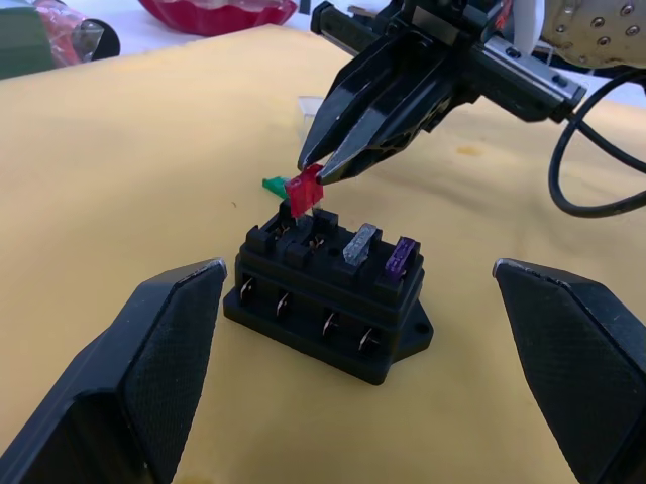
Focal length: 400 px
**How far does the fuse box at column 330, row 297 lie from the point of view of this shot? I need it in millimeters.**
Roughly 137 millimeters from the viewpoint.

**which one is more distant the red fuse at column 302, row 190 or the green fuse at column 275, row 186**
The green fuse is more distant.

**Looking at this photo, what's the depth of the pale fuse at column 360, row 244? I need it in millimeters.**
Roughly 137 millimeters from the viewpoint.

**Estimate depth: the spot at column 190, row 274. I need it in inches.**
Approximately 3.3 inches.

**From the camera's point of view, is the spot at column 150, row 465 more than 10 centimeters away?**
no

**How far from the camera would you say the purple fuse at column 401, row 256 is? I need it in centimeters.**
It's roughly 13.3 centimeters from the lens.

